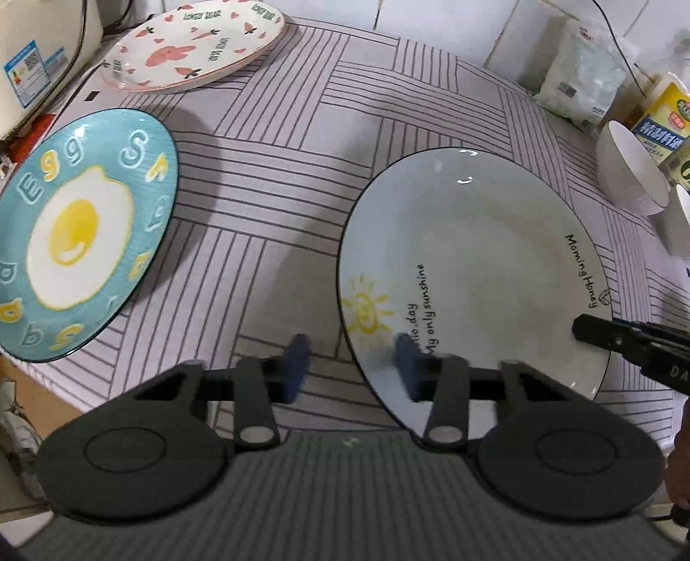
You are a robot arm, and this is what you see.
Could you work out the distance between the pink rabbit plate @ (194, 48) and the white sun plate @ (475, 259)?
A: 21.5 cm
B: 34.1 cm
B
Which is farther away in this picture, the white sun plate @ (475, 259) or the pink rabbit plate @ (194, 48)?
A: the white sun plate
B: the pink rabbit plate
B
the depth at pixel (213, 329)?
A: 10.5 cm
B: 16.5 cm
B
Calculate the distance from the blue egg plate @ (78, 233) to pixel (550, 162).
A: 22.7 cm
B: 7.2 cm
C: 12.8 cm
D: 40.4 cm
D
What's the distance between pixel (553, 316) and pixel (572, 154)?
A: 6.6 cm
B: 11.8 cm
C: 37.8 cm
D: 21.1 cm
D
Can you tell how far the blue egg plate @ (78, 233) is from the camera?
A: 16.9 cm
B: 30.1 cm
A
Check: pixel (550, 162) nearer than 50 cm to camera?
A: Yes
B: No
A
